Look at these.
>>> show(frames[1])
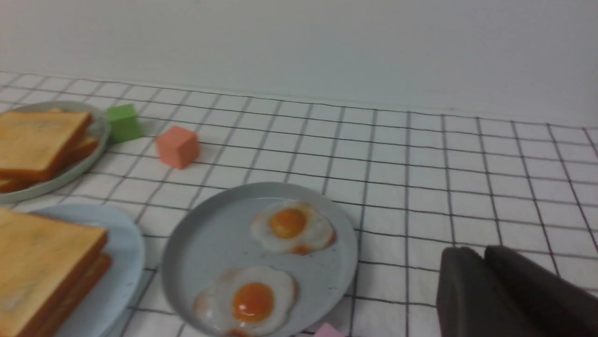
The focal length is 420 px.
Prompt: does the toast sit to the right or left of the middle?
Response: Left

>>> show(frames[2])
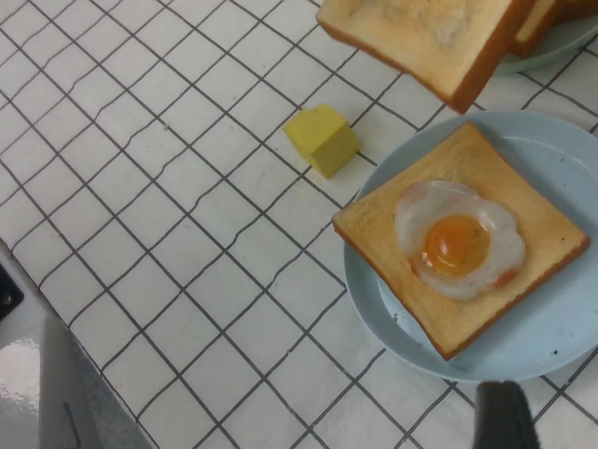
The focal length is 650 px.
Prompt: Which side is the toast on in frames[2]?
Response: Right

